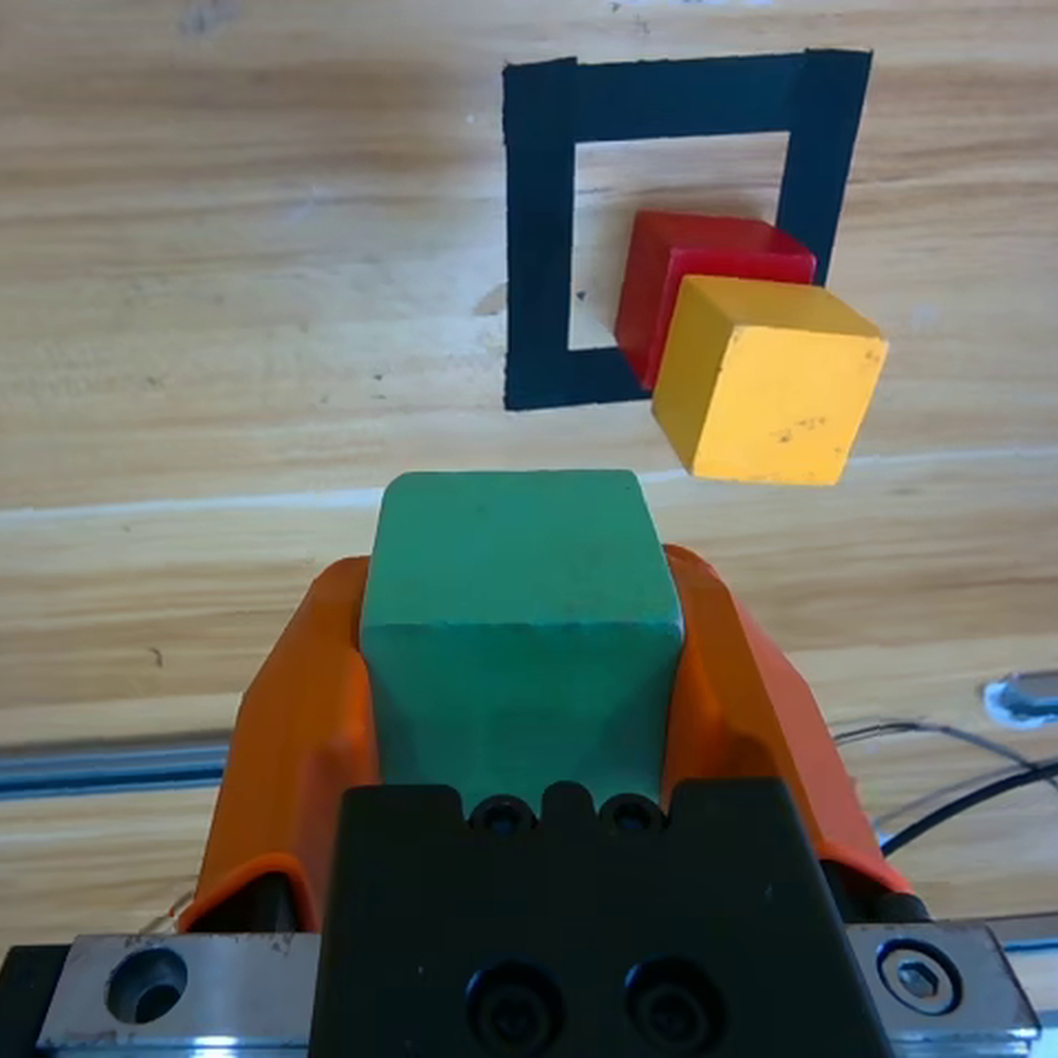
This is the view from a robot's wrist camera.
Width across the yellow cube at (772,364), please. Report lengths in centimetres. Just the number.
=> 5
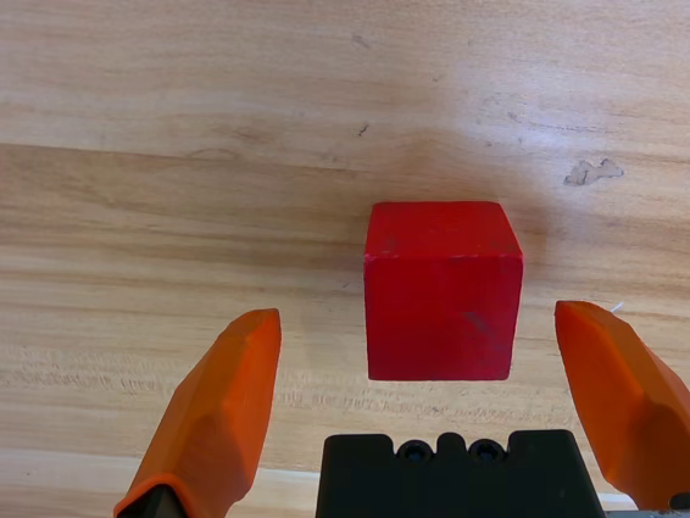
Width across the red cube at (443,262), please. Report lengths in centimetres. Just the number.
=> 4
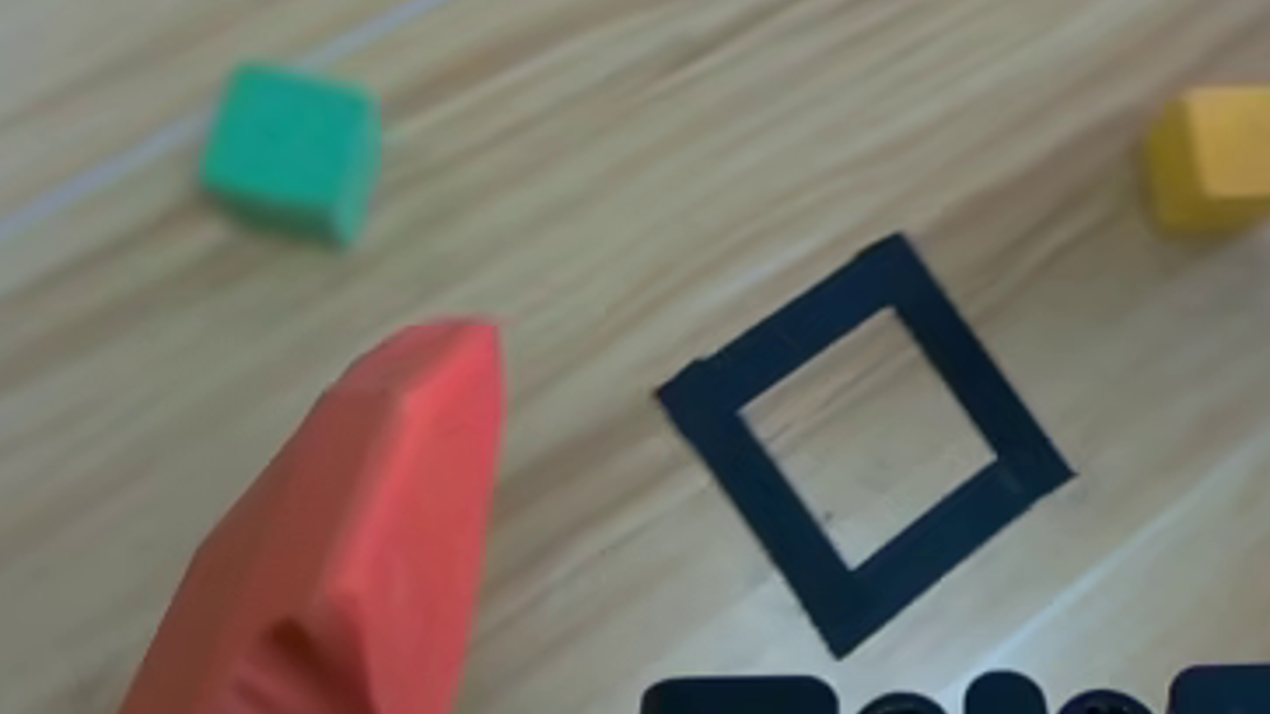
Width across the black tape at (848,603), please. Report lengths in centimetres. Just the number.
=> 10
